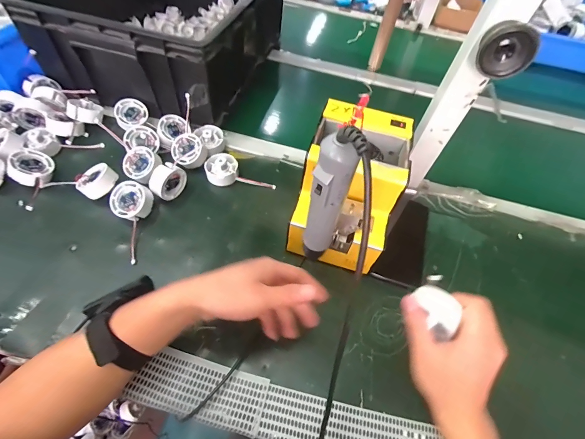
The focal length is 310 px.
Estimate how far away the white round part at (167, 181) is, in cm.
49.2
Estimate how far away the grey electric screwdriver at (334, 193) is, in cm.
27.5
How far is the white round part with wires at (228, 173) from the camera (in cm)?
53.1
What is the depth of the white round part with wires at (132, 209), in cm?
45.1
